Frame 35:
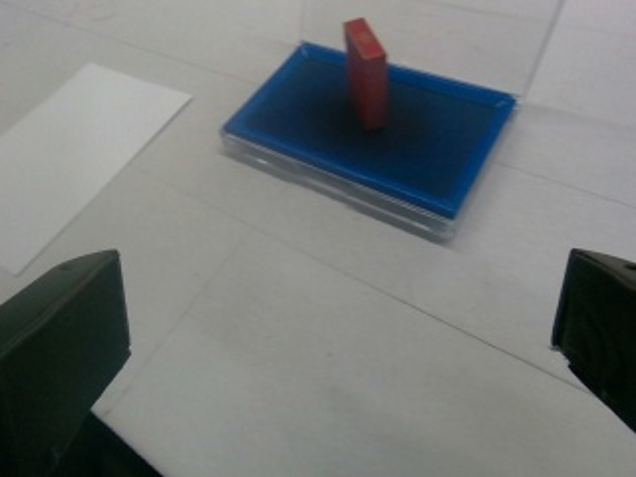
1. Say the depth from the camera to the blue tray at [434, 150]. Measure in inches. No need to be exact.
8 inches.
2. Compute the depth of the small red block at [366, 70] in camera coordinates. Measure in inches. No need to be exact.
8 inches.
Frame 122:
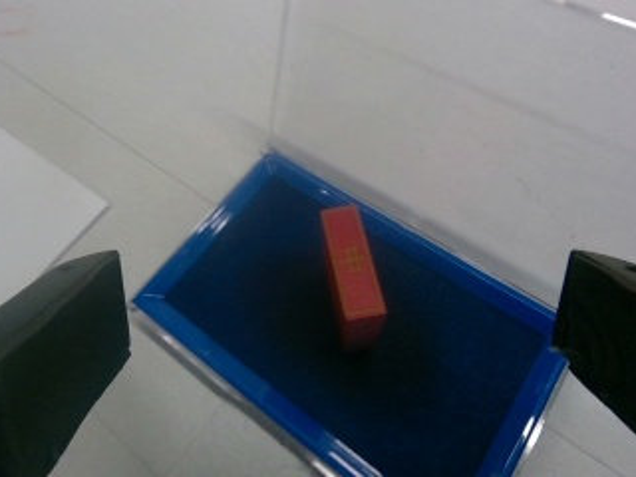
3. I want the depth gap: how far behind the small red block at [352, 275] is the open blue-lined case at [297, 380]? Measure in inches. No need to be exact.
1 inch.
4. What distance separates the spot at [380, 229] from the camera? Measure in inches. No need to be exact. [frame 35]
8 inches.
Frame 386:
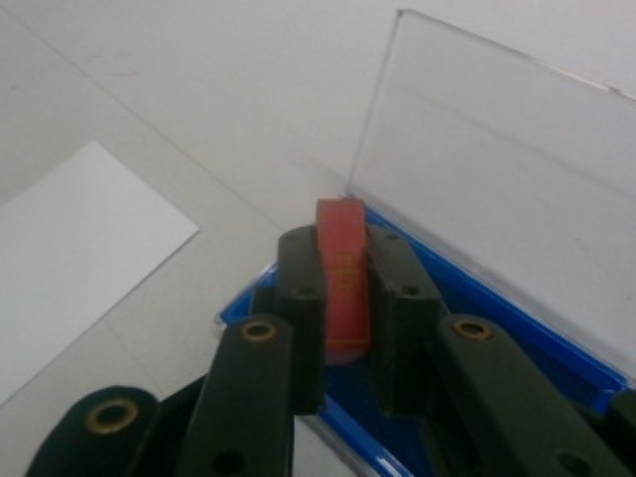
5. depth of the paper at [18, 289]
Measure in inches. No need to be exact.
8 inches.
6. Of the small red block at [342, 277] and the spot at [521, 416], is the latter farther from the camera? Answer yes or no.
No.
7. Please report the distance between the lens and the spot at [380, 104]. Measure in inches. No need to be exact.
10 inches.
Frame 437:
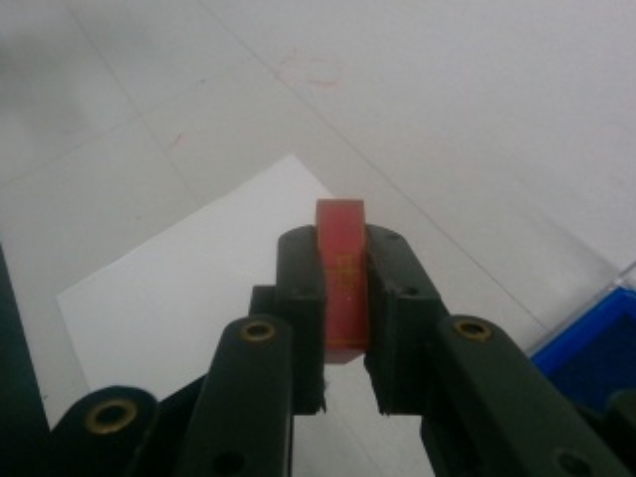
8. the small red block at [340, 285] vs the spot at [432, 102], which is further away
The spot at [432, 102].
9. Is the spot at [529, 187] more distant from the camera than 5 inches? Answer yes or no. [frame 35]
Yes.
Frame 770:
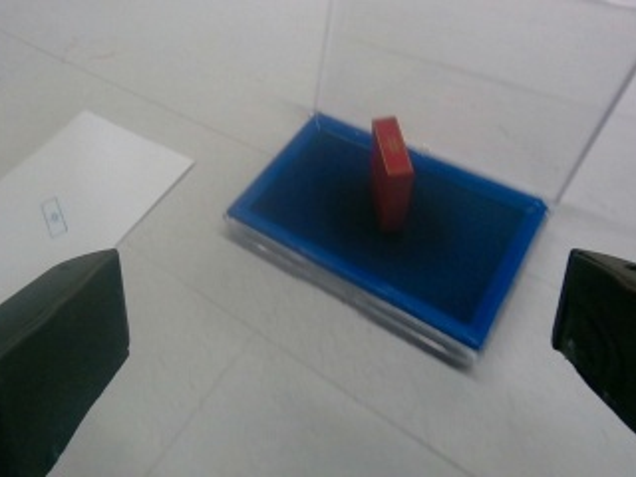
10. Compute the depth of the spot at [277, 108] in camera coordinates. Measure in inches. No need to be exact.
11 inches.
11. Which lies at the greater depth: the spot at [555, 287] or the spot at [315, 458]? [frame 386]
The spot at [555, 287].
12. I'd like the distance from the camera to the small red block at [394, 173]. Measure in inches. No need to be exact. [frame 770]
7 inches.
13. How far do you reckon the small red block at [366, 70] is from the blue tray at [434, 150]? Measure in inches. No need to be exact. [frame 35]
2 inches.
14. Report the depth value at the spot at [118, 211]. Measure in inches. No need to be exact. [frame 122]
8 inches.
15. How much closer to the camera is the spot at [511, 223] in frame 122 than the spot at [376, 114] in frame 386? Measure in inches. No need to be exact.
3 inches.
